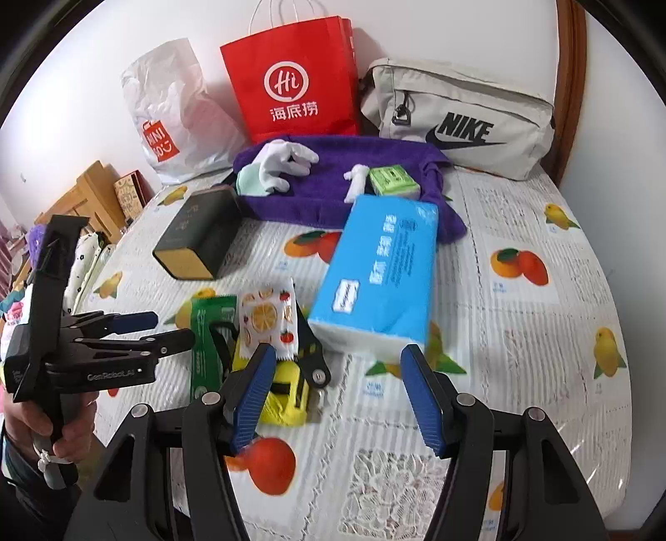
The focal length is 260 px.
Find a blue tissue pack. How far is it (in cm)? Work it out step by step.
Position in the image: (379, 271)
Endpoints: (330, 262), (432, 288)
Size in pixels = sqrt((432 - 330)**2 + (288 - 262)**2) = 105 px
Actual size ~ 8.5 cm
Distance from the camera = focal length * actual size / size in pixels = 260 * 8.5 / 105 = 21.0 cm
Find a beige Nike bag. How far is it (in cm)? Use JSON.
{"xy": [462, 121], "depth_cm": 31.8}
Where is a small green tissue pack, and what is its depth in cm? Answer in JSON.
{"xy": [393, 179], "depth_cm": 32.0}
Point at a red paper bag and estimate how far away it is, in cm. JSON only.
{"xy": [296, 79], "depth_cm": 34.9}
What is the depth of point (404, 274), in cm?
19.3
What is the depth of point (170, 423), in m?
0.063
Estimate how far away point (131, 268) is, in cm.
34.3
